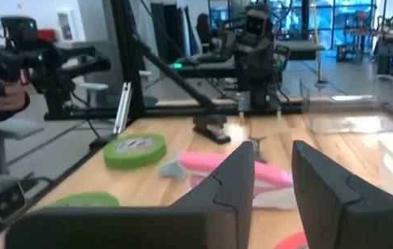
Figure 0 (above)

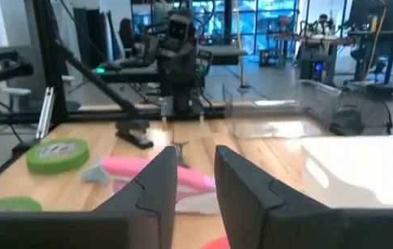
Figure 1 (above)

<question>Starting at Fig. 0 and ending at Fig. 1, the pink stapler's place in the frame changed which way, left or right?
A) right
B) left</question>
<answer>B</answer>
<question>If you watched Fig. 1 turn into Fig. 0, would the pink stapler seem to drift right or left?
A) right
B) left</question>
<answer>A</answer>
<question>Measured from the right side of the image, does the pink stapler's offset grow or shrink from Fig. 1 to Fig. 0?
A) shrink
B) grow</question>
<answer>A</answer>
